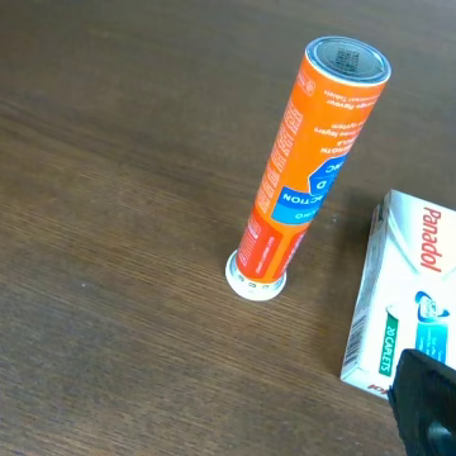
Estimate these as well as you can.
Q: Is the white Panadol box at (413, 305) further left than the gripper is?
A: no
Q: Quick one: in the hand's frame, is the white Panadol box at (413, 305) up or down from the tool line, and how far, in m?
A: down by 0.054 m
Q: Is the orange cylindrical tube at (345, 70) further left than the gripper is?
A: no
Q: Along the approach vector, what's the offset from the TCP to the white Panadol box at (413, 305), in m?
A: approx. 0.098 m
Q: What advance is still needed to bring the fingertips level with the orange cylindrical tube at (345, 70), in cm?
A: approx. 6.8 cm
